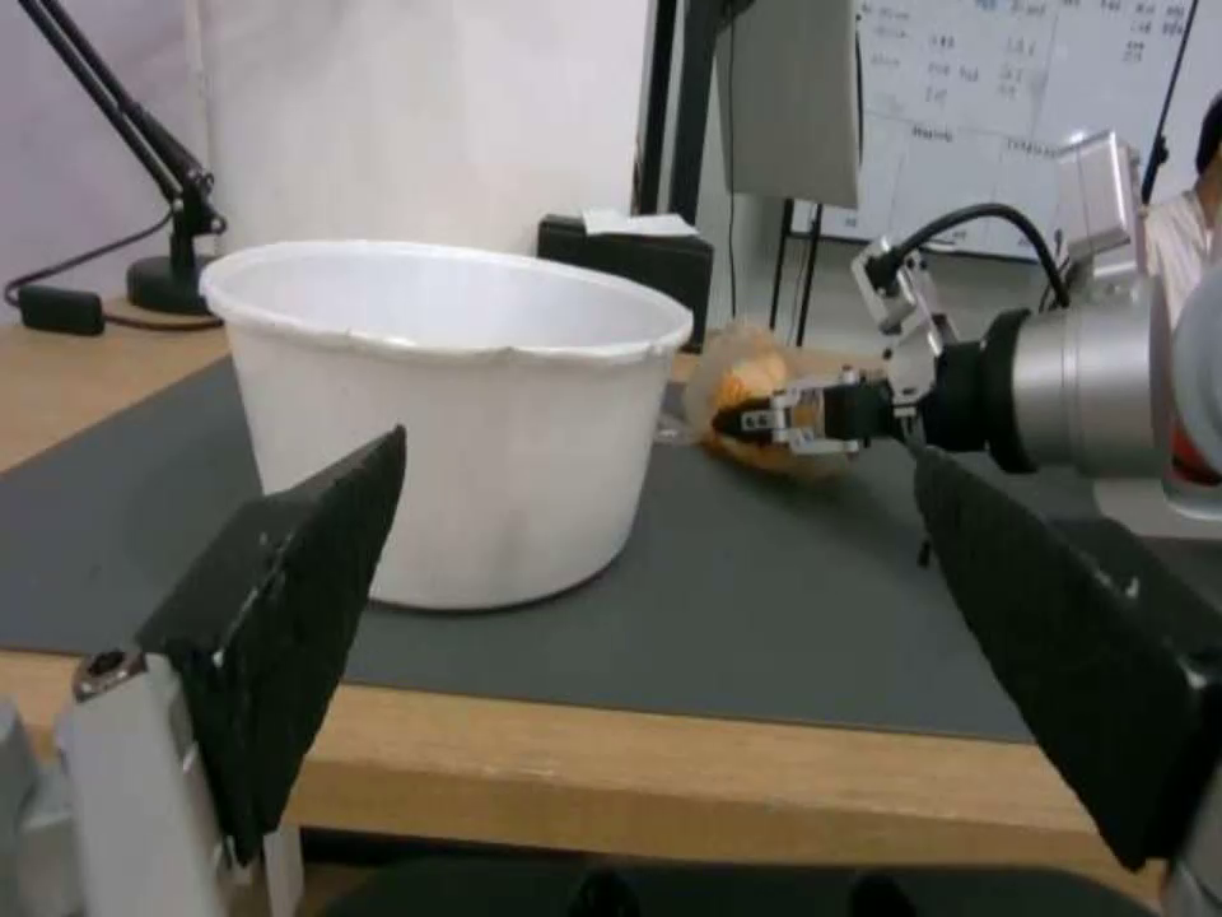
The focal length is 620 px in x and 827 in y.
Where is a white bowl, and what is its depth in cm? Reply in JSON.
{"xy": [446, 408], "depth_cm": 22.3}
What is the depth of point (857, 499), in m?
0.43
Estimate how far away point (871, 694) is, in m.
0.26
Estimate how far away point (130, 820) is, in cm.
5.7
